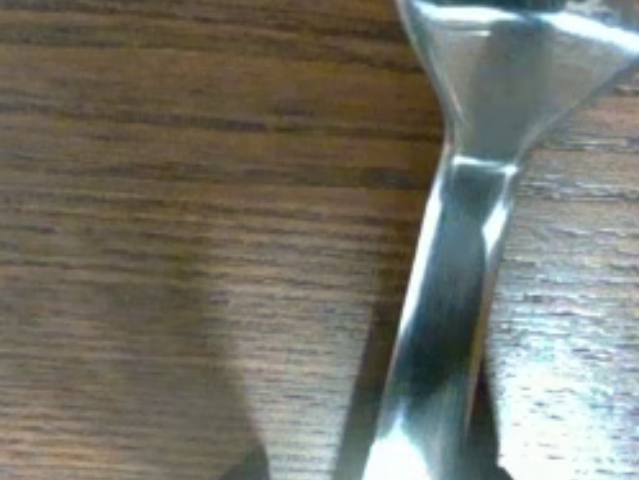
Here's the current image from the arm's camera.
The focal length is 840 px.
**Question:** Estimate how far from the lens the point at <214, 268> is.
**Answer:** 3.3 inches.

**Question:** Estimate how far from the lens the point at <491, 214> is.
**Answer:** 3.1 inches.

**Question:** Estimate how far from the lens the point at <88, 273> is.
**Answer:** 3.4 inches.

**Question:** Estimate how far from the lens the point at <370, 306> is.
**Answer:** 3.4 inches.

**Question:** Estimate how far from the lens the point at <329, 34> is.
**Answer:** 2.9 inches.

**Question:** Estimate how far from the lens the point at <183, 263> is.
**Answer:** 3.3 inches.

